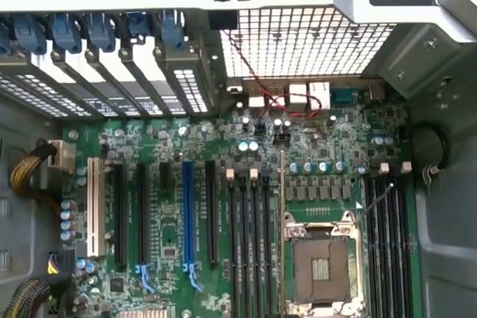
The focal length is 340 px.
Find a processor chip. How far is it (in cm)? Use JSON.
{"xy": [321, 272], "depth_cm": 30.5}
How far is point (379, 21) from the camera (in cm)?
18.1
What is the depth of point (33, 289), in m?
0.224
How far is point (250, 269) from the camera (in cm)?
30.3
